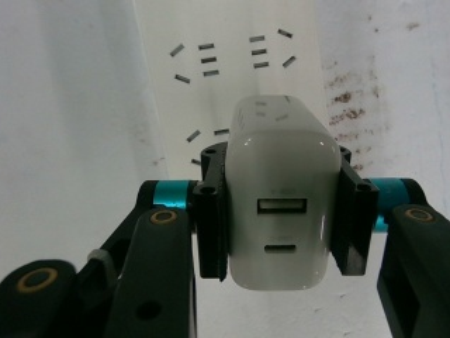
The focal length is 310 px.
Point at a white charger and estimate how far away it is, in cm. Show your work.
Pixel: (283, 154)
Edge pixels: (228, 192), (335, 192)
Span in the image = 335 - 228 = 107 px
Physical span ≈ 3.1 cm
Distance from the camera = focal length · physical span / span in the image = 310 · 3.1 / 107 = 9.0 cm
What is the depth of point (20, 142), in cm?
17.3
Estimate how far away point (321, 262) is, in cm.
9.6
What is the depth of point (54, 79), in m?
0.170
